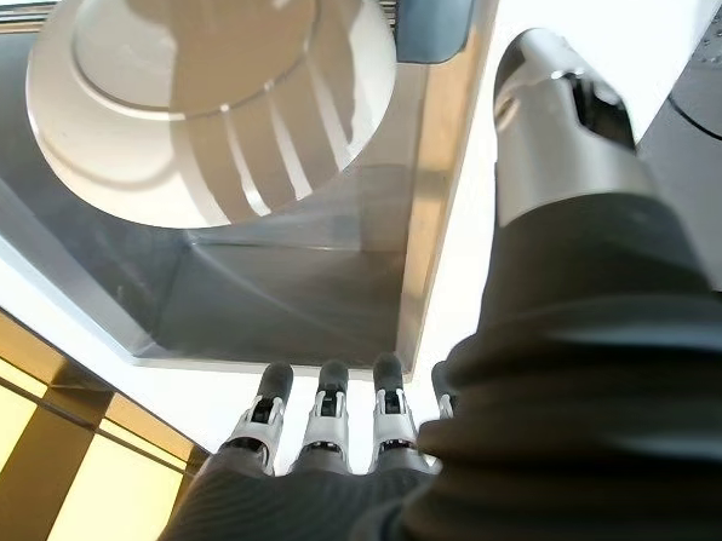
### depth of the spot at pixel <33, 220>
346 millimeters

### What distance is the spot at pixel <479, 3> from the camera at?
160 millimeters

### Work out how far the spot at pixel <477, 57> is from the camera's viewpoint.
170 millimeters

### From this vantage point, how far off is the spot at pixel <596, 62>?
163 millimeters

### In terms of depth, which comes first from the camera: the spot at pixel <268, 513> or the spot at pixel <227, 111>?
the spot at pixel <268, 513>

### Give me the depth of the spot at pixel <252, 504>.
61 millimeters

